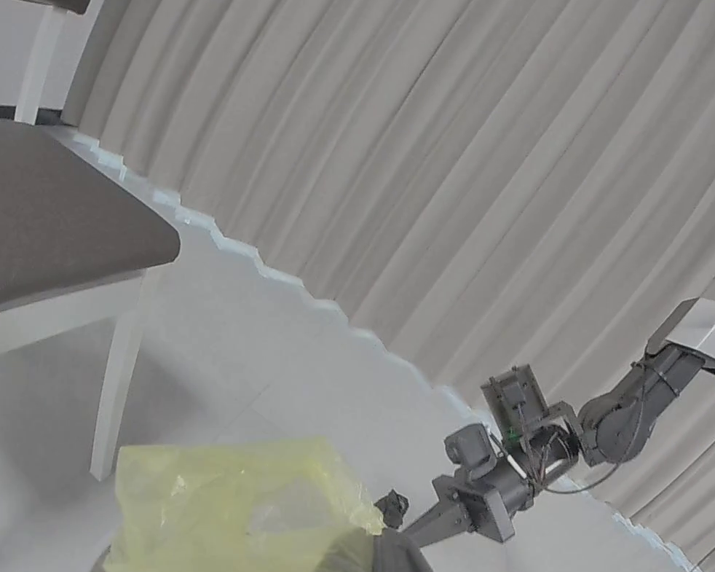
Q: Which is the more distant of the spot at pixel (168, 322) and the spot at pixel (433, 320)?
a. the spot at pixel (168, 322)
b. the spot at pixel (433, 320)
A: b
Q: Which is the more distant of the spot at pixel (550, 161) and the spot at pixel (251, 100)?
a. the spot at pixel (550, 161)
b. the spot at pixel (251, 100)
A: b
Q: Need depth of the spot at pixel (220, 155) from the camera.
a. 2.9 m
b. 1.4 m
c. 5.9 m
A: b
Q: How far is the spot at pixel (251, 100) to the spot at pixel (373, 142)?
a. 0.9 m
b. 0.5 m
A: b
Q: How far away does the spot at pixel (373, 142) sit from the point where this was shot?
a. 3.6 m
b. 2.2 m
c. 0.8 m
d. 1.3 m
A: d
